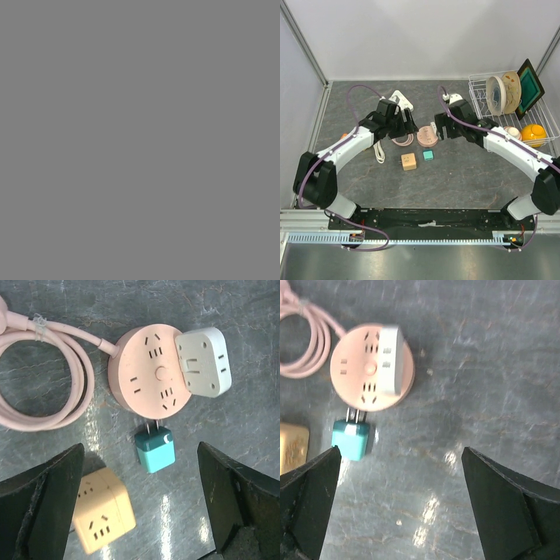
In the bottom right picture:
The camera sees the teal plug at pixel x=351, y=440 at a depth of 11.1 inches.
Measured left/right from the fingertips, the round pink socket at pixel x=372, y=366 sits 1.4 inches left.
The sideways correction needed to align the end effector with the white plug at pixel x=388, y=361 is 0.5 inches left.
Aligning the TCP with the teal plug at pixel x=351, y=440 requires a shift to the left.
